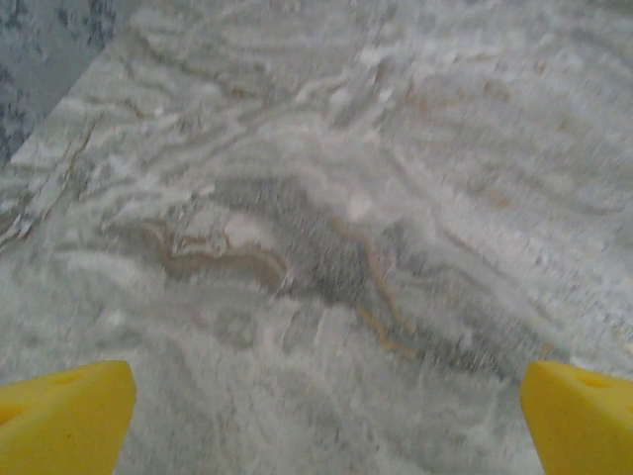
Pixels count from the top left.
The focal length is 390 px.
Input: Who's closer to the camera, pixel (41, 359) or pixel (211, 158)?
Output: Pixel (41, 359)
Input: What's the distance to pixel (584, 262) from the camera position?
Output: 16.4 centimeters
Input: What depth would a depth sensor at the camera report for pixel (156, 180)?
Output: 19.0 centimeters
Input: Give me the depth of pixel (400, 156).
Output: 19.3 centimeters
